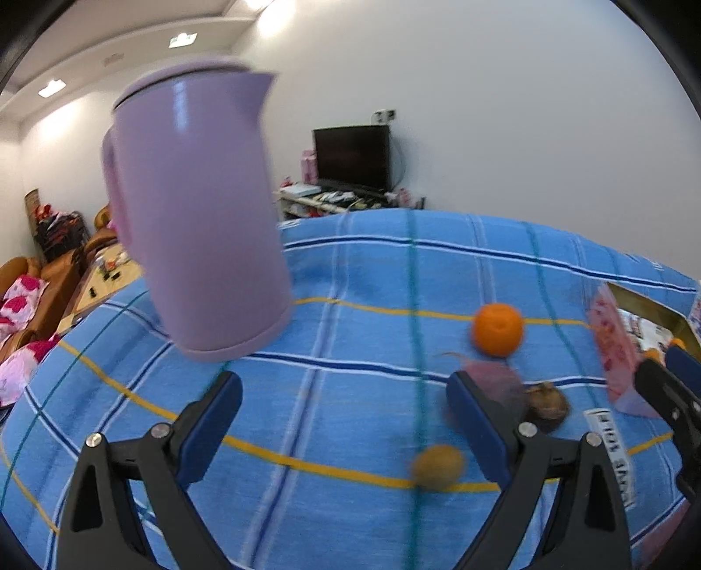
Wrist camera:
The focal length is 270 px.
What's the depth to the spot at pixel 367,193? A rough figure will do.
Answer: The range from the camera to the spot at pixel 367,193 is 65 inches.
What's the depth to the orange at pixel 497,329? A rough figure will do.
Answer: The range from the camera to the orange at pixel 497,329 is 7 inches.
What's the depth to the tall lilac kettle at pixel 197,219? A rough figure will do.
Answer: The range from the camera to the tall lilac kettle at pixel 197,219 is 6 inches.
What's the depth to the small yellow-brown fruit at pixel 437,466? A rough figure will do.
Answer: The range from the camera to the small yellow-brown fruit at pixel 437,466 is 4 inches.
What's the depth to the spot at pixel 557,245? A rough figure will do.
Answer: The range from the camera to the spot at pixel 557,245 is 10 inches.
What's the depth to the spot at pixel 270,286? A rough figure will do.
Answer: The range from the camera to the spot at pixel 270,286 is 8 inches.
